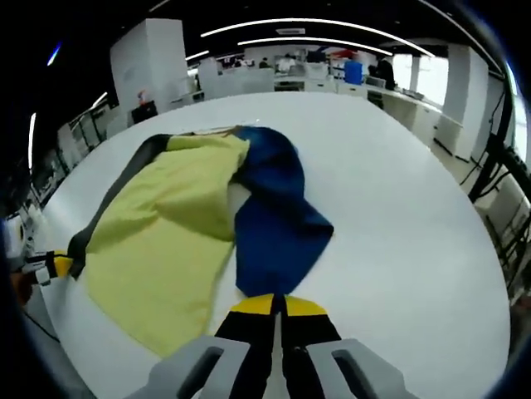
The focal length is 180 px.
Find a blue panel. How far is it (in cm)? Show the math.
Pixel: (275, 217)
Edges: (238, 211), (317, 211)
Span in the image = 317 - 238 = 79 px
Actual span ≈ 7.8 cm
Depth = focal length * actual span / span in the image = 180 * 7.8 / 79 = 17.8 cm
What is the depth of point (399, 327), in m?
0.09
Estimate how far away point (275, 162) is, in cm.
22.3
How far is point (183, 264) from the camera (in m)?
0.14
